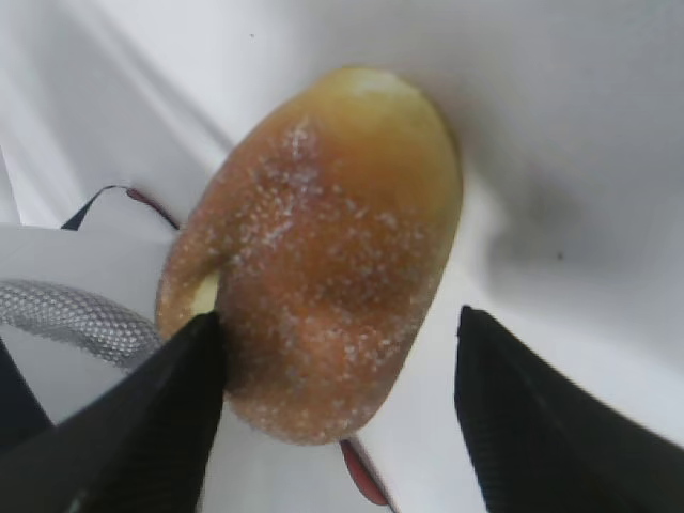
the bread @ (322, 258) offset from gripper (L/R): 0.003 metres to the left
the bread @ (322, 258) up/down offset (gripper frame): 0.028 metres up
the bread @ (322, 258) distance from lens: 0.102 metres
